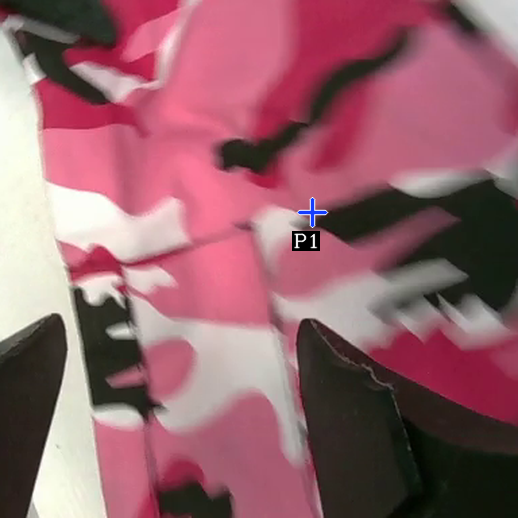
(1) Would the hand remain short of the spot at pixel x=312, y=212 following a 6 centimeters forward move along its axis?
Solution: Yes.
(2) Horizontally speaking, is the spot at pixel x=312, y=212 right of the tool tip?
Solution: Yes.
